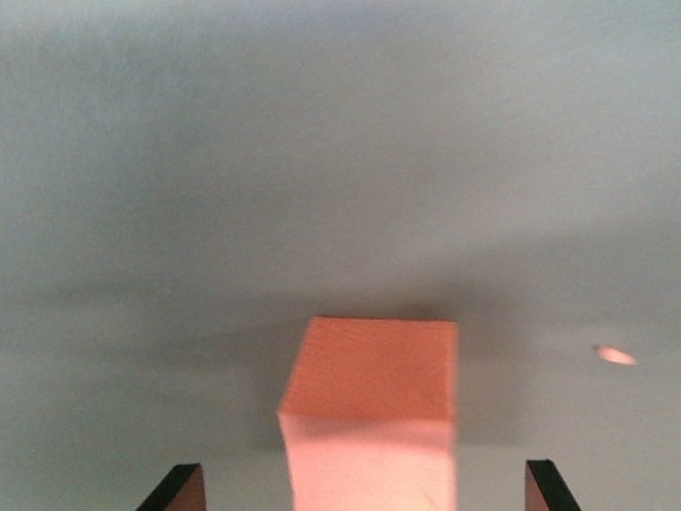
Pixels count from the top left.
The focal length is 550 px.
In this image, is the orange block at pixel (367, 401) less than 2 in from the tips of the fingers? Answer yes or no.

yes

